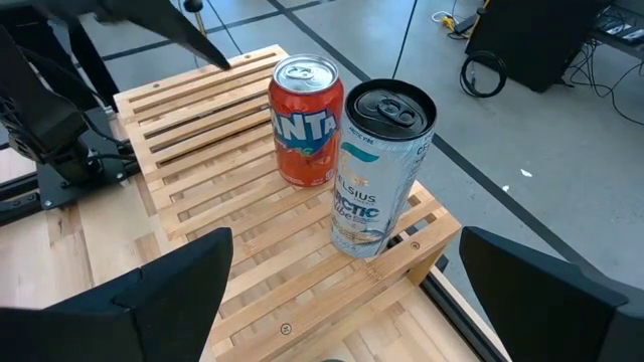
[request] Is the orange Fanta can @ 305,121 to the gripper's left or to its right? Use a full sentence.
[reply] In the photo, the orange Fanta can @ 305,121 is found to the left of the gripper.
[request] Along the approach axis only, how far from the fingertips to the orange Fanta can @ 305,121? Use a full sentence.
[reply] Projected onto the approach axis, the distance from the fingertips to the orange Fanta can @ 305,121 comes to 17cm.
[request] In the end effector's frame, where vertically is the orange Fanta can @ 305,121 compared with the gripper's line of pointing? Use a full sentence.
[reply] The gripper's vertical error to the orange Fanta can @ 305,121, expressed in its own frame, is 1cm up.
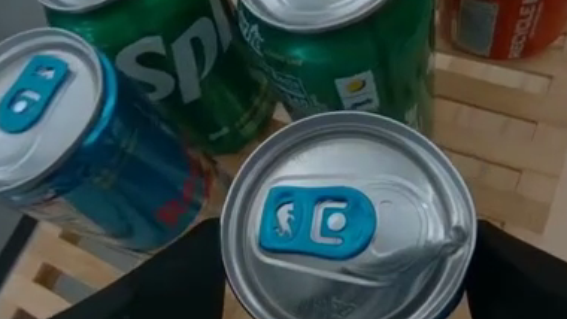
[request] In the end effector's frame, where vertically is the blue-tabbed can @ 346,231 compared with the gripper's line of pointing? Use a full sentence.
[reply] The gripper's vertical error to the blue-tabbed can @ 346,231, expressed in its own frame, is 1cm up.
